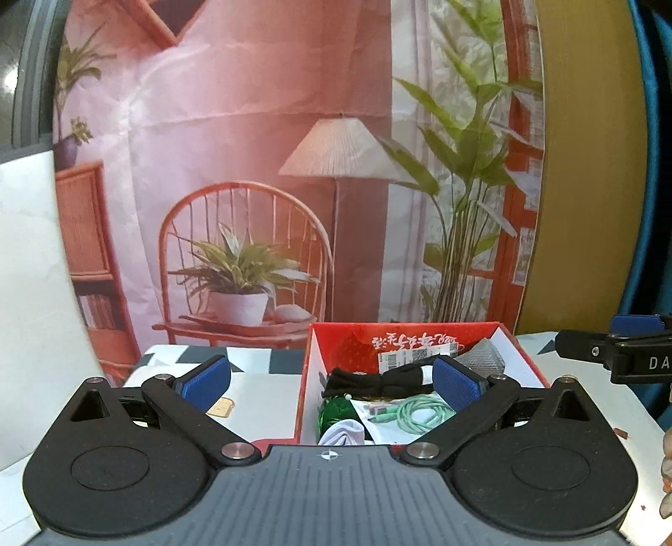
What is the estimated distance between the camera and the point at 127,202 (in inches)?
24.01

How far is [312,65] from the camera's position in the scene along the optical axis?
0.520 metres

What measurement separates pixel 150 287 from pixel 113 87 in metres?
0.519

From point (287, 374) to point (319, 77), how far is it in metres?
0.578

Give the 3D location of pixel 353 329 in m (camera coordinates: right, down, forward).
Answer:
(0.033, 0.070, 0.459)

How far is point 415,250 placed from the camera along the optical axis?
0.681 meters

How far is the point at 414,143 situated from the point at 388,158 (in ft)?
0.213

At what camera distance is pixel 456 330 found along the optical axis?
456 millimetres

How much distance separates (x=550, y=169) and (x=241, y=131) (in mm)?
715

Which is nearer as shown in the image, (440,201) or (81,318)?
(440,201)

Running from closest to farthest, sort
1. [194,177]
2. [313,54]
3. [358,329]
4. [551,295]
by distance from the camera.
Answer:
[358,329]
[313,54]
[194,177]
[551,295]

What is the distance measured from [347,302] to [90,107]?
823 millimetres

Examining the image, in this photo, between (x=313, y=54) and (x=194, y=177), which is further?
(x=194, y=177)

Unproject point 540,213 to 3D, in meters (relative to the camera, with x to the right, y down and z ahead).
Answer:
(0.518, -0.170, 0.639)

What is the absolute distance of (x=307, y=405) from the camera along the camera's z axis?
319mm

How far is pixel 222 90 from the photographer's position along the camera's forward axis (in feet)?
1.745

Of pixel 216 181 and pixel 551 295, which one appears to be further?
pixel 551 295

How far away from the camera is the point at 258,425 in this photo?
426 mm

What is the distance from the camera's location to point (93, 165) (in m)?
0.564

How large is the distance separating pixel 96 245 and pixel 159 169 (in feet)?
0.919

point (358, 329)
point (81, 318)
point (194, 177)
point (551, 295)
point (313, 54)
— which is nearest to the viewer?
point (358, 329)

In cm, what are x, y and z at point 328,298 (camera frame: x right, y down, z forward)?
(-0.7, 3.8, 72.5)

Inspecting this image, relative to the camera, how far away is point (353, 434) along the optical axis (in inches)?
11.85
